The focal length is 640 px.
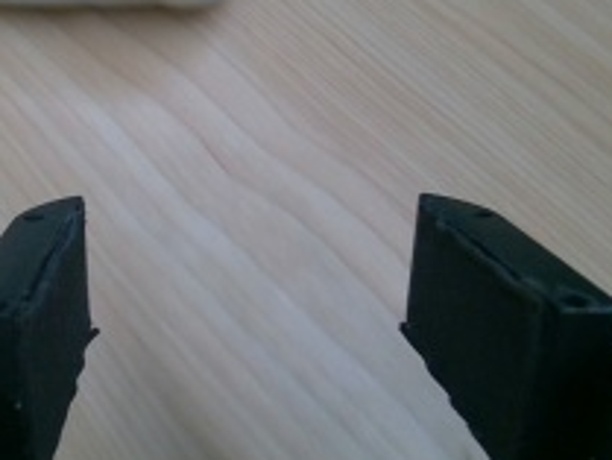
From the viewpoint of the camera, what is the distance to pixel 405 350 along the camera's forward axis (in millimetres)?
173

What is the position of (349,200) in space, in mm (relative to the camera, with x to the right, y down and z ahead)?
(12, -9, 191)

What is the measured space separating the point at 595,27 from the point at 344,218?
0.14 metres

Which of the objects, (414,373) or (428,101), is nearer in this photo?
(414,373)

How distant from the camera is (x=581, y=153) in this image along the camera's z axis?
0.22 meters

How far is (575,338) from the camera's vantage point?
0.252ft

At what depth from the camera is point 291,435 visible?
0.507ft

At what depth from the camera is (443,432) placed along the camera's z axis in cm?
16.5

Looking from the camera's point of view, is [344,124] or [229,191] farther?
[344,124]

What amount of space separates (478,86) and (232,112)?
0.285 ft

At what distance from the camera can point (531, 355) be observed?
79mm

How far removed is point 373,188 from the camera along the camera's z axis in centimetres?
19.5

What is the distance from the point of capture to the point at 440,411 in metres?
0.17

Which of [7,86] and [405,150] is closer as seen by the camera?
[7,86]

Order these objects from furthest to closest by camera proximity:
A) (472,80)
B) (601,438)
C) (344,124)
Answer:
(472,80), (344,124), (601,438)

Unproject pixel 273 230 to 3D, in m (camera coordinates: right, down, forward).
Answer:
(-0.010, 0.000, 0.179)

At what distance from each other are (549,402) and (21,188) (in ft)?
0.45

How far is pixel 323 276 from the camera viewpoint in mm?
177

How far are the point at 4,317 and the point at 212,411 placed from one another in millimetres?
94

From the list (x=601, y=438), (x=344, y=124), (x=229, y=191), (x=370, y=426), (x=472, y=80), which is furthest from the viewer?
(x=472, y=80)

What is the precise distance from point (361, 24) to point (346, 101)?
1.43 inches

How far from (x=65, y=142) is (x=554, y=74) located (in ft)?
0.56

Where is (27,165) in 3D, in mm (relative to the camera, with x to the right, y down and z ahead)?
(-78, -18, 168)
